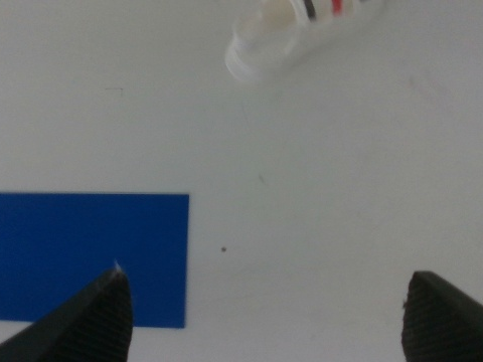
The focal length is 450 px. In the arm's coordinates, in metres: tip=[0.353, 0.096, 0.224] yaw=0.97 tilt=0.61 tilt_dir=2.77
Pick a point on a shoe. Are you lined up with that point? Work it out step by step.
Shoe: pixel (298, 31)
Where the gripper would land if it went straight down: (297, 299)
Offset right in the picture ≈ 0.007 m
Offset up in the picture ≈ 0.205 m
Picture right, in the arm's axes = (cos(yaw), sin(yaw)) = (cos(0.97), sin(0.97)) = (0.565, 0.825)
Picture up, in the arm's axes = (-sin(yaw), cos(yaw)) = (-0.825, 0.565)
Move = offset right × picture right + offset up × picture up = 0.007 × (0.565, 0.825) + 0.205 × (-0.825, 0.565) = (-0.165, 0.122) m
Goal = tip + move = (0.353, 0.096) + (-0.165, 0.122) = (0.188, 0.218) m
Length of the move = √((-0.165)² + 0.122²) = 0.205 m
Lined up (within 0.02 m)? 0.205 ≥ 0.02, so no
